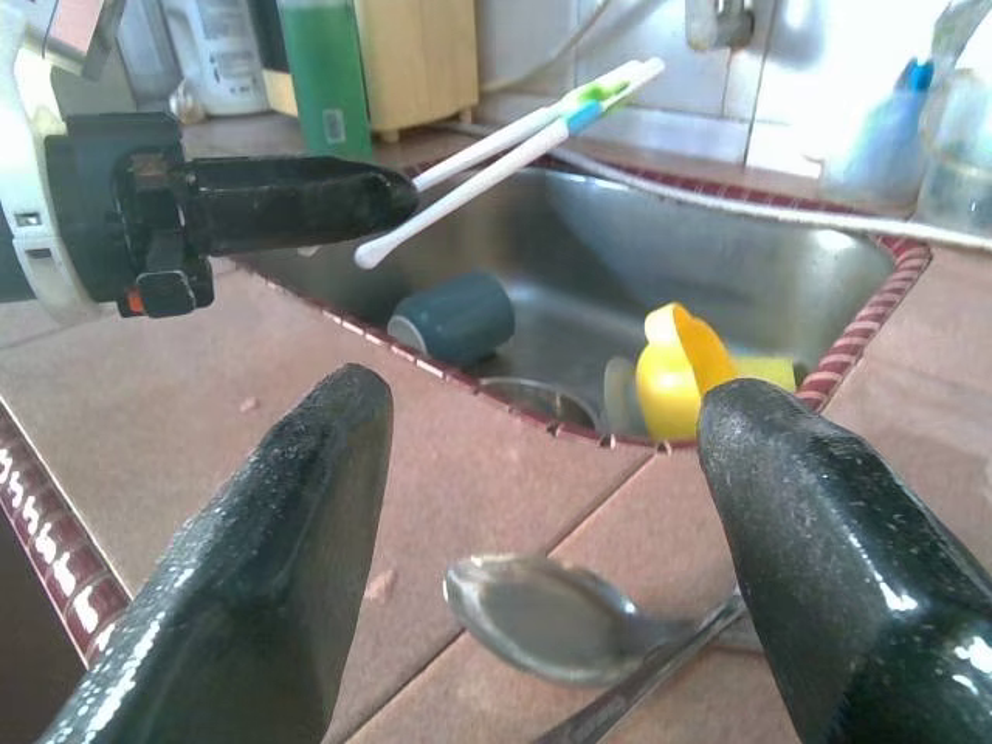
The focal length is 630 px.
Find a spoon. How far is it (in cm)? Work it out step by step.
Pixel: (555, 620)
Opposite edges: (448, 569), (643, 662)
Size in the image = sqrt((643 - 448)**2 + (662 - 569)**2) = 216 px
Actual size ~ 5.8 cm
Distance from the camera = focal length * actual size / size in the image = 630 * 5.8 / 216 = 16.9 cm
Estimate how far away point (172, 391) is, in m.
0.282
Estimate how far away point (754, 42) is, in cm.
51.5
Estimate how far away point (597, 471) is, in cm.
22.5
